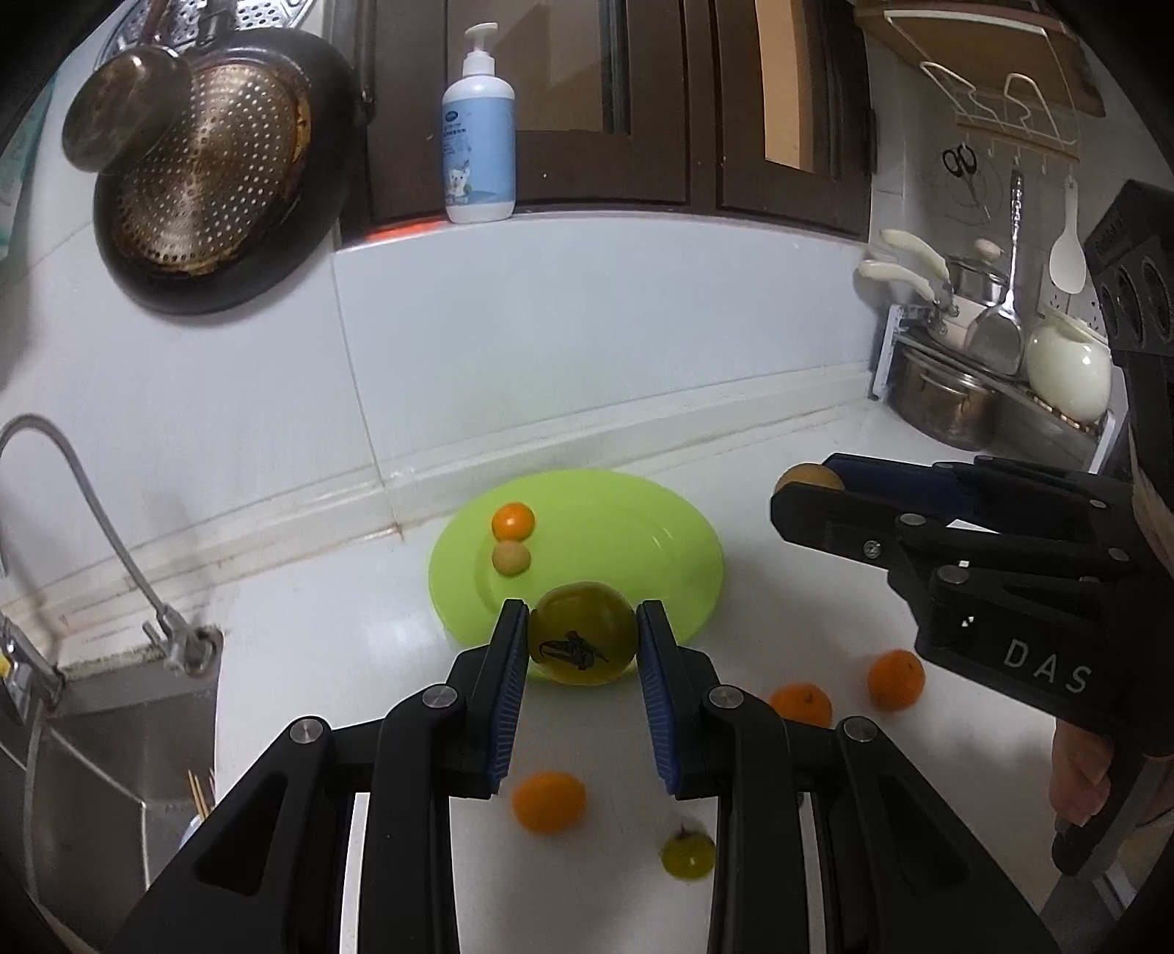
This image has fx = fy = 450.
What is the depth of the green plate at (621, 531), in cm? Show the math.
Actual span ≈ 22.2 cm
Opposite edges: (430, 558), (722, 555)
Apparent span = √((722 − 430)² + (558 − 555)²) = 292 px
Distance = focal length × actual span / apparent span = 450 × 22.2 / 292 = 34.2 cm
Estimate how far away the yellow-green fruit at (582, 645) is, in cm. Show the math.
Actual span ≈ 2.6 cm
Opposite edges: (582, 583), (582, 685)
Apparent span = 685 − 583 = 102 px
Distance = focal length × actual span / apparent span = 450 × 2.6 / 102 = 11.5 cm
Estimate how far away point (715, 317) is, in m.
0.438
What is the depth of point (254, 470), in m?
0.313
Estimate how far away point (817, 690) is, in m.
0.212
